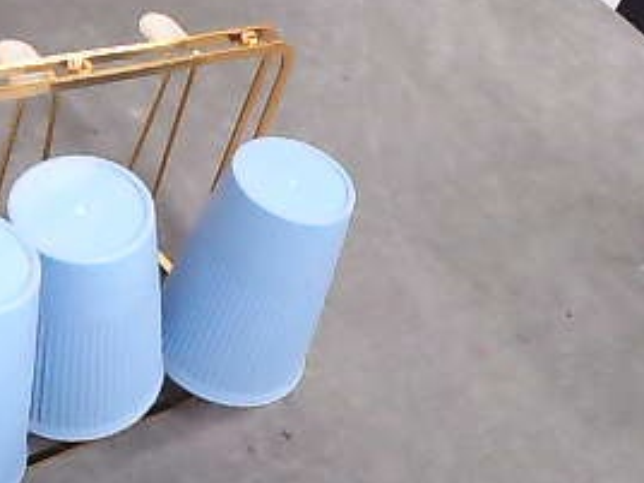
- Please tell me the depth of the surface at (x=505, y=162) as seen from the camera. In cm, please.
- Approximately 84.1 centimeters.
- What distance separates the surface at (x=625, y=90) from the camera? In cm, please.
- About 99.7 centimeters.
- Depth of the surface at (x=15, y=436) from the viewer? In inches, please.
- I'd say 16.3 inches.
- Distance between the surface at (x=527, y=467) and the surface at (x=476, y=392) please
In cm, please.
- Looks like 5.4 centimeters.
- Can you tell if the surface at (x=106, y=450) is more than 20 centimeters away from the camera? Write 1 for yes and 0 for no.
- 1
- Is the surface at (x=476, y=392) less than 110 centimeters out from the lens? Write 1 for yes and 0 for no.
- 1
